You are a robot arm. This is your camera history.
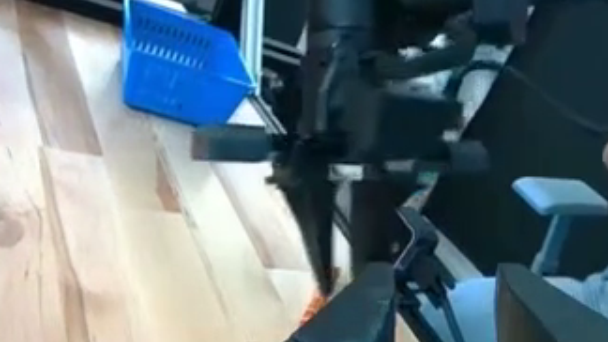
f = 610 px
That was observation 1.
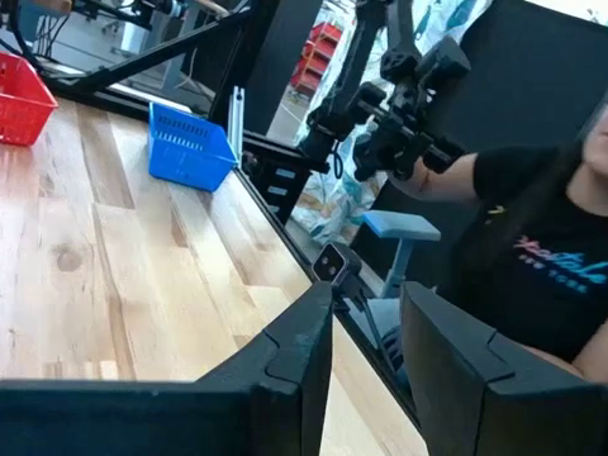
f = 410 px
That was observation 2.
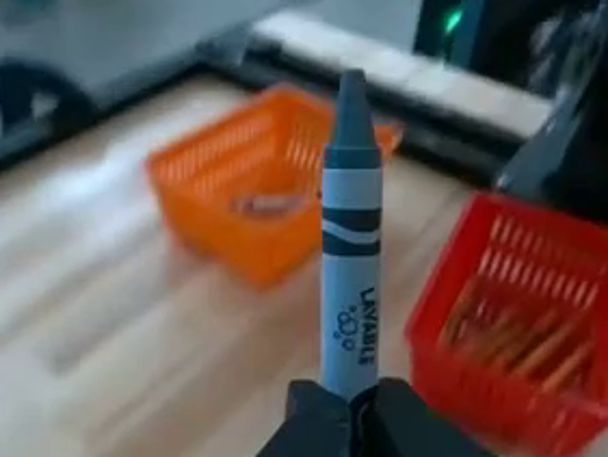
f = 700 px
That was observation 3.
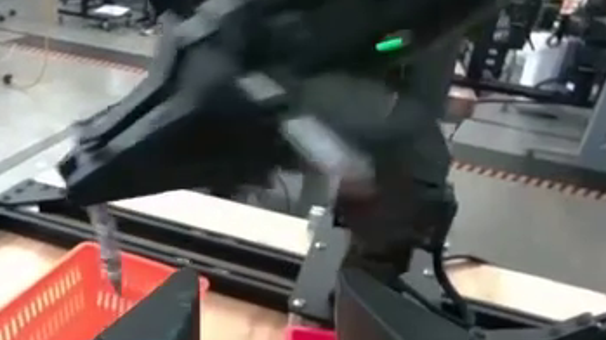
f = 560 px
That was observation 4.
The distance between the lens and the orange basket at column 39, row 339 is 38 cm.
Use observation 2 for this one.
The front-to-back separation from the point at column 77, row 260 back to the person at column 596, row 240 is 15 cm.
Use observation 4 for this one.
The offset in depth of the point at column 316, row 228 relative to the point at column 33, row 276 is 13 cm.
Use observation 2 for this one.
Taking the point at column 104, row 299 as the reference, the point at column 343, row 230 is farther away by 203 cm.
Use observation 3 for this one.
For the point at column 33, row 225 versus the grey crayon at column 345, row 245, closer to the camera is the grey crayon at column 345, row 245.
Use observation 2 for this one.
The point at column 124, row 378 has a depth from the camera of 28 cm.
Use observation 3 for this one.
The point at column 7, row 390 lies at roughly 37 cm from the camera.
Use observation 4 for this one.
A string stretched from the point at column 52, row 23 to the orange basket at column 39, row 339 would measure 540 cm.
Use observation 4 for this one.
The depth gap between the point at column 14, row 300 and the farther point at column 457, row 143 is 343 cm.
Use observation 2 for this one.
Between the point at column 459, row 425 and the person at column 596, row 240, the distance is 57 cm.
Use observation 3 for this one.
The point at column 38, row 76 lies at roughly 57 cm from the camera.
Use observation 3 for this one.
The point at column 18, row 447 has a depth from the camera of 34 cm.
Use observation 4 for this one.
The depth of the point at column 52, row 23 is 510 cm.
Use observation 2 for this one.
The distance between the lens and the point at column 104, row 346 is 29 cm.
